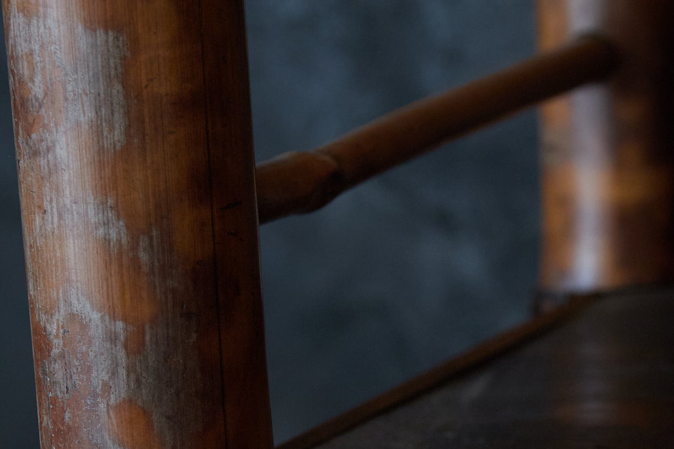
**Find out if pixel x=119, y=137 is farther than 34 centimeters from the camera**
yep

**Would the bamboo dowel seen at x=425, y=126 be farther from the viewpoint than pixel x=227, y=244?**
yep

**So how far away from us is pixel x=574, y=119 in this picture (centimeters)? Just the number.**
75.0

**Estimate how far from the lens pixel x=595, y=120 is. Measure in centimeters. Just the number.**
74.9

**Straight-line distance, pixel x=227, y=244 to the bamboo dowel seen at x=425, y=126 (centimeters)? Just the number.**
12.8

